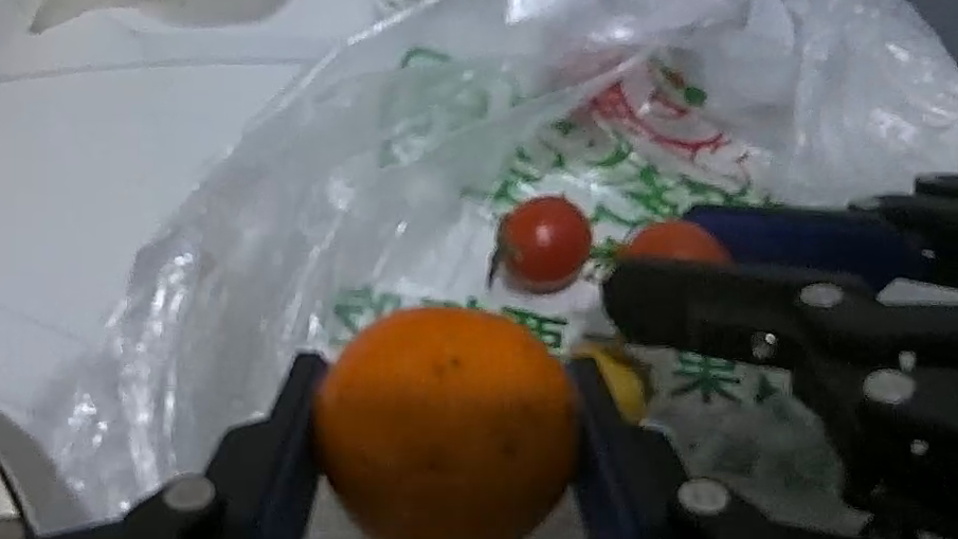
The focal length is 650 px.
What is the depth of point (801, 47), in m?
0.205
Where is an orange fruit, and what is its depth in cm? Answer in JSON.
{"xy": [448, 443], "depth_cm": 8.6}
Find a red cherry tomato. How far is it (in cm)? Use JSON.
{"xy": [689, 241], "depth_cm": 13.4}
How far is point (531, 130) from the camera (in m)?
0.213
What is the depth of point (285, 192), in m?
0.166
